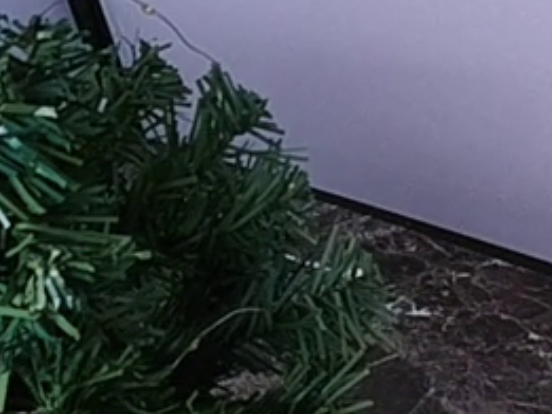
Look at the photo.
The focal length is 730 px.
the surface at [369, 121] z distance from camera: 68 centimetres
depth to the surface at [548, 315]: 54 centimetres
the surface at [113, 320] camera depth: 16 centimetres
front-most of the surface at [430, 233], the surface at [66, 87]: the surface at [66, 87]
